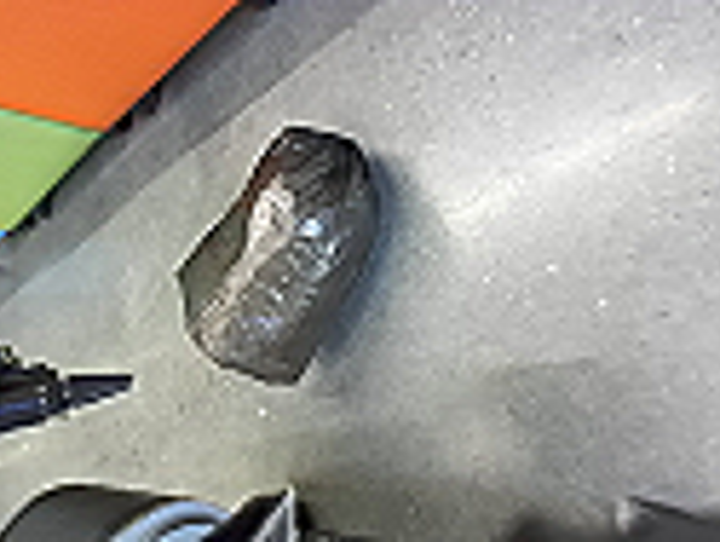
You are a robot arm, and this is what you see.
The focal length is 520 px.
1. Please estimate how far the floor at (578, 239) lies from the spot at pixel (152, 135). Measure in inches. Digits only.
41.6
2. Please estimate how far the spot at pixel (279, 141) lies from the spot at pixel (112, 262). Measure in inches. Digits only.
33.3
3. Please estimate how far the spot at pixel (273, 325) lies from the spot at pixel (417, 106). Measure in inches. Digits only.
15.4
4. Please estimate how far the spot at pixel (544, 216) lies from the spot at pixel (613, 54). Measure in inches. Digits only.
8.3
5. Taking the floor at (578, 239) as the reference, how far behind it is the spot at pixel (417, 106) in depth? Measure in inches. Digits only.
6.2
